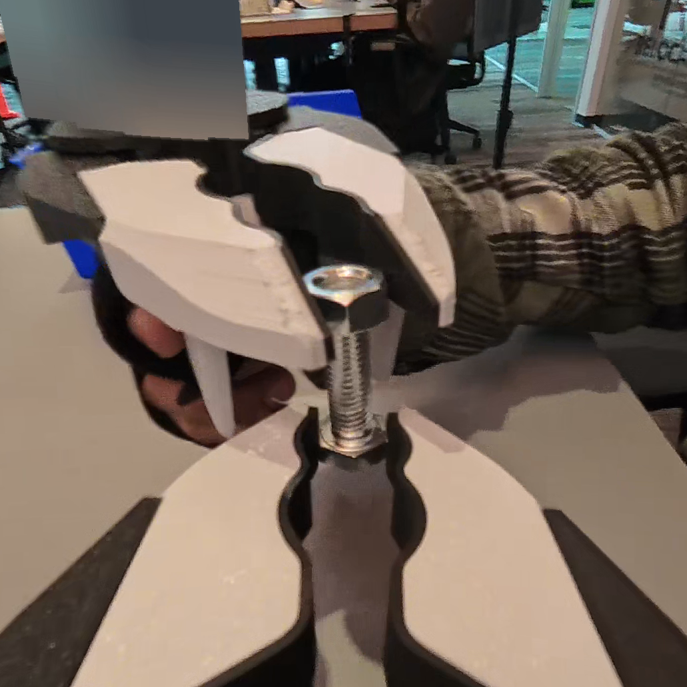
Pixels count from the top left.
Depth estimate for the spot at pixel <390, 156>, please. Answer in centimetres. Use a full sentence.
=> The range from the camera to the spot at pixel <390, 156> is 14.4 cm.
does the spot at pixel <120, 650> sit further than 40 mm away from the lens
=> yes
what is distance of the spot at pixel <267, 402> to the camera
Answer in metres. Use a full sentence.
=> The z-distance from the camera to the spot at pixel <267, 402> is 0.191 m.
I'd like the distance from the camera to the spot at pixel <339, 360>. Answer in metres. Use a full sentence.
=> The spot at pixel <339, 360> has a depth from the camera of 0.111 m.
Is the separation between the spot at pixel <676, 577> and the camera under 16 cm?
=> no
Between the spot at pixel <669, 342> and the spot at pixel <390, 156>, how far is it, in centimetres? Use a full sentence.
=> The actual distance between the spot at pixel <390, 156> and the spot at pixel <669, 342> is close to 40.9 cm.
